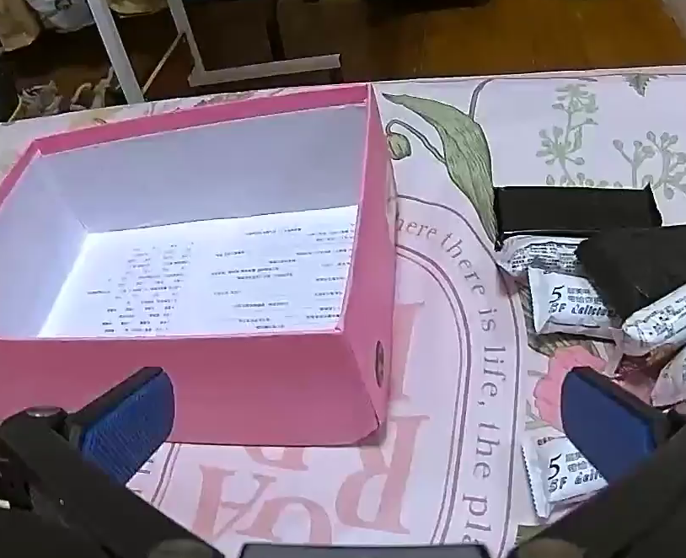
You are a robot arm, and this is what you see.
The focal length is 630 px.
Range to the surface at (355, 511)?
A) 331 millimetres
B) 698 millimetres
A

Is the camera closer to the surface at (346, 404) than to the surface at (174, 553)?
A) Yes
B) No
B

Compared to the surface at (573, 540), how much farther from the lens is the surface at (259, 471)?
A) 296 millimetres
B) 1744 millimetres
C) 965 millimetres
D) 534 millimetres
A

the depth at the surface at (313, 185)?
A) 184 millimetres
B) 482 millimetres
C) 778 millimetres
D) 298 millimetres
B

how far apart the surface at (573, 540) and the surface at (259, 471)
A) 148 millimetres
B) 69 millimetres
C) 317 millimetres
C

